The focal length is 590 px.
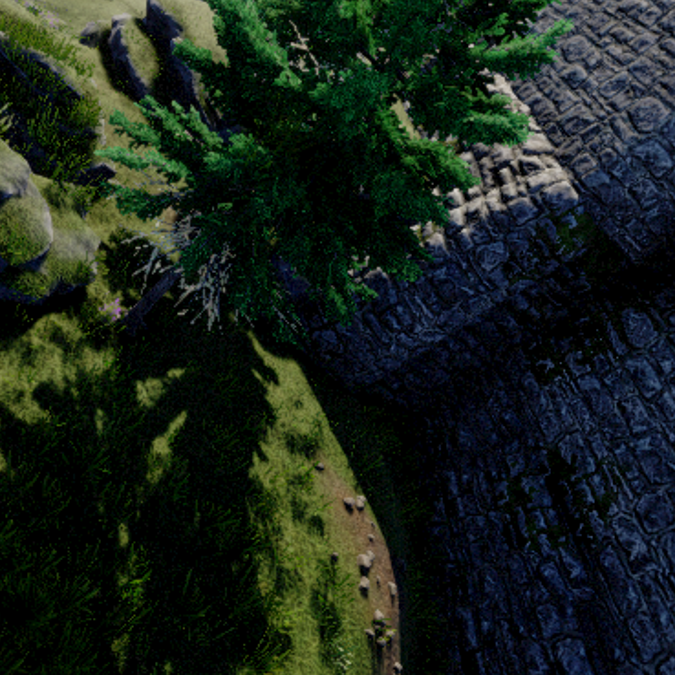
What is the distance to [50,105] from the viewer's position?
13.1m

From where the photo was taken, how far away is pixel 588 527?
15691 mm

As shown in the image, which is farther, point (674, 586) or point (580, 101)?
point (580, 101)

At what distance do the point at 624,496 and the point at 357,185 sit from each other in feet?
36.3

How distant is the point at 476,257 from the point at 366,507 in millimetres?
6735

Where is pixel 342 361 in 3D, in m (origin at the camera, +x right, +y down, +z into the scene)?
(0.04, 0.55, 16.72)

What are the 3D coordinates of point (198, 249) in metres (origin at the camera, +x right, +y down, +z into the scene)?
(-2.06, -1.31, 8.25)

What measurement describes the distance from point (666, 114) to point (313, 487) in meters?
12.1

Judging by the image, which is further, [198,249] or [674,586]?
[674,586]

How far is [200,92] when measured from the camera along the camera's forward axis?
19.2 metres

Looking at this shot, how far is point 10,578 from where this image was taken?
810 centimetres

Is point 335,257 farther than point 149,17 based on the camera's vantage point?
No

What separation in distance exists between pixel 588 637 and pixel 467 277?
8380 millimetres

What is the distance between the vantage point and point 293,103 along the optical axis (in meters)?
9.17

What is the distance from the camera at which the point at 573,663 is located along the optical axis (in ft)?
46.9

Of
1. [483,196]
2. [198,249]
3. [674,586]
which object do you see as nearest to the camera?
[198,249]

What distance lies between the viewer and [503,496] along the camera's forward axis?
16841 millimetres

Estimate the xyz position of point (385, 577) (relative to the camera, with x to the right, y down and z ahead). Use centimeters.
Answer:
(88, 496, 1351)

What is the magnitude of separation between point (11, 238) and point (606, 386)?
1485 cm

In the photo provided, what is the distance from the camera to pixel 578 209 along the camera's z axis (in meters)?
15.3

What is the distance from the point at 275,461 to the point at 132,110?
12950mm

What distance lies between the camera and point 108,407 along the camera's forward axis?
10905mm

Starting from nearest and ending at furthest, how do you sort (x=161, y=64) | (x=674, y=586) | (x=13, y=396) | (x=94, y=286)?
(x=13, y=396) < (x=94, y=286) < (x=674, y=586) < (x=161, y=64)
